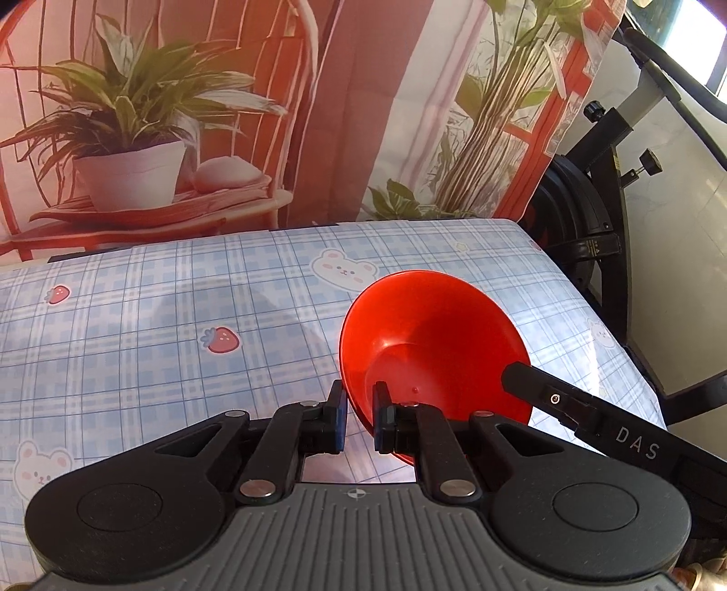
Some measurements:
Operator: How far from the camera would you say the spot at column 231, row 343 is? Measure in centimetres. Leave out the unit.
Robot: 25.5
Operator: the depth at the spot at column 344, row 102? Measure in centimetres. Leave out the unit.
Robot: 36.6
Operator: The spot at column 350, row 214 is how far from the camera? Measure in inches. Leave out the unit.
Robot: 20.8
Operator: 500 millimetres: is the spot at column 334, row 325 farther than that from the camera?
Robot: no
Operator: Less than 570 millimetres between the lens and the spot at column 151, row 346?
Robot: yes
